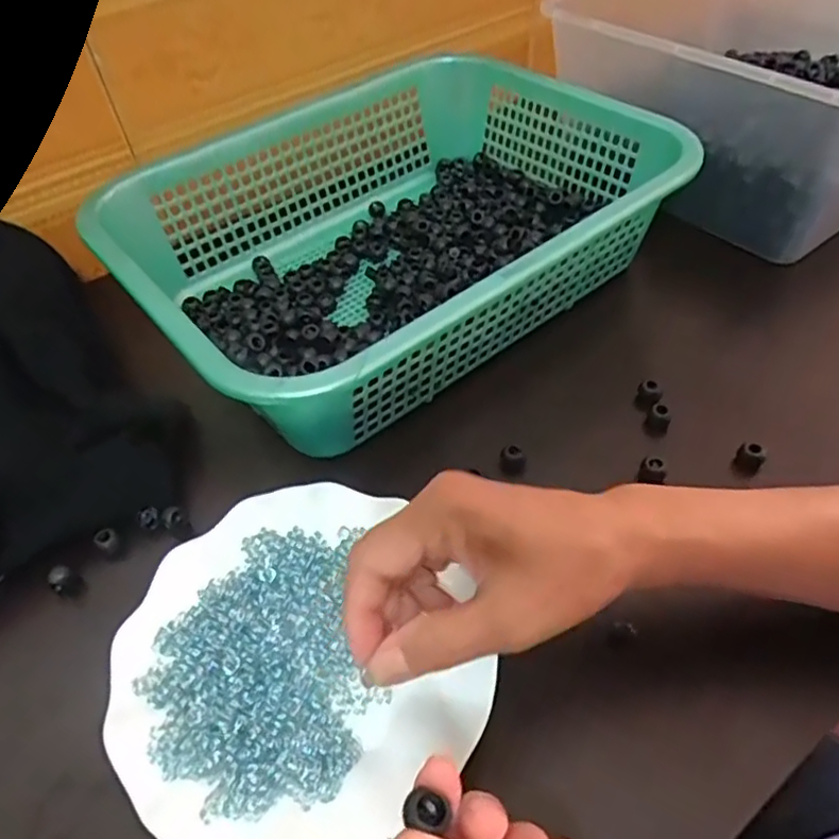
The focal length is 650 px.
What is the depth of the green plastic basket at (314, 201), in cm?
50.6
